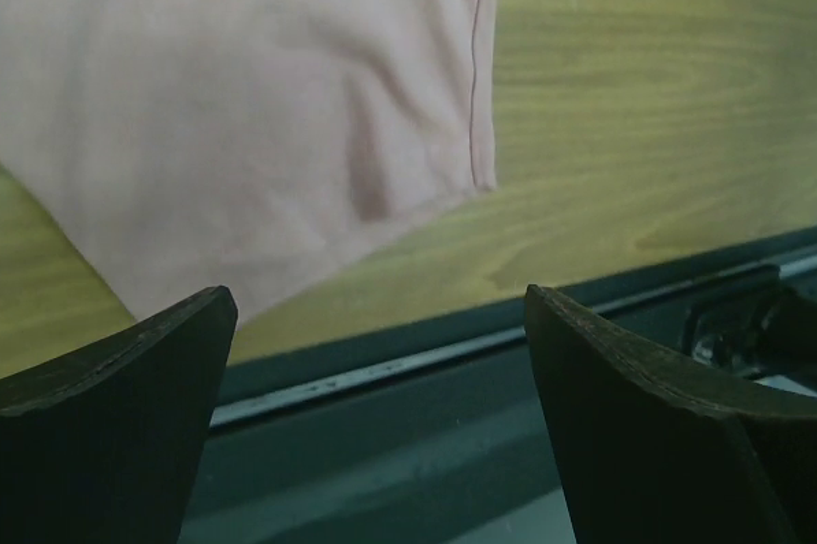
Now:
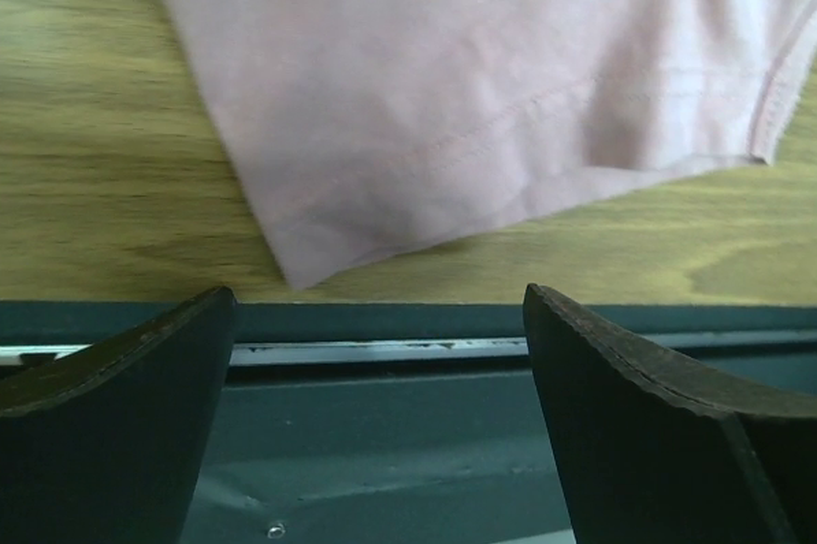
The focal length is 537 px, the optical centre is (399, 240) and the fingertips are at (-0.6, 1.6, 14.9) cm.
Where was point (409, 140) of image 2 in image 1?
[227, 236]
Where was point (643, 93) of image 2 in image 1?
[378, 168]
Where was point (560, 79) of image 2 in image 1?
[321, 173]
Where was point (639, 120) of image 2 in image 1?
[383, 185]
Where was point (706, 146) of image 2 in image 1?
[444, 188]
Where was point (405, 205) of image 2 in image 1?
[242, 282]
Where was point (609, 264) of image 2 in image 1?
[421, 285]
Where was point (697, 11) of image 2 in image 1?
[395, 110]
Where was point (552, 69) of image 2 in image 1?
[312, 168]
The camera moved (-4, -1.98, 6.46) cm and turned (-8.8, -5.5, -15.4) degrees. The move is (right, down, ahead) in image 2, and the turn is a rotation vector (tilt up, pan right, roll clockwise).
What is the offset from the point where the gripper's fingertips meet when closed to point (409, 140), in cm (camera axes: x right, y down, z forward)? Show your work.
Match in image 1: (227, 236)
Lens distortion: small
Corrected for the turn = (227, 236) rotated by (8.8, 5.5, 15.4) degrees = (297, 116)
Disparity in x = 297 − 409 = -112 px
Pixels from centre = 297 − 399 = -102 px
Depth = (focal length × move right − pixels from centre × move ahead) / disparity = (537 × (-4) − (-102) × 6.46) / (-112) = (-2148 − (-658.92)) / (-112) = -1489.08 / (-112) = 13.3 cm
Right of the camera = (x − centre x) × depth / focal length = (409 − 399) × 13.3 / 537 = 0.2 cm
Down from the camera = (y − centre y) × depth / focal length = (140 − 240) × 13.3 / 537 = -2.5 cm
From the fingertips = (right, down, depth) − fingertips = (0.2, -2.5, 13.3) − (-0.6, 1.6, 14.9) = (0.8, -4.1, -1.6) cm
Between the fingers? no
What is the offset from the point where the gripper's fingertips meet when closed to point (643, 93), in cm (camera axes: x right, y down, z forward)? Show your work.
Match in image 1: (378, 168)
Lens distortion: small
Corrected for the turn = (378, 168) rotated by (8.8, 5.5, 15.4) degrees = (461, 86)
Disparity in x = 461 − 643 = -182 px
Pixels from centre = 461 − 399 = 62 px
Depth = (focal length × move right − pixels from centre × move ahead) / disparity = (537 × (-4) − 62 × 6.46) / (-182) = (-2148 − 400.52) / (-182) = -2548.52 / (-182) = 14.0 cm
Right of the camera = (x − centre x) × depth / focal length = (643 − 399) × 14.0 / 537 = 6.4 cm
Down from the camera = (y − centre y) × depth / focal length = (93 − 240) × 14.0 / 537 = -3.8 cm
From the fingertips = (right, down, depth) − fingertips = (6.4, -3.8, 14.0) − (-0.6, 1.6, 14.9) = (7.0, -5.4, -0.9) cm
Between the fingers? no
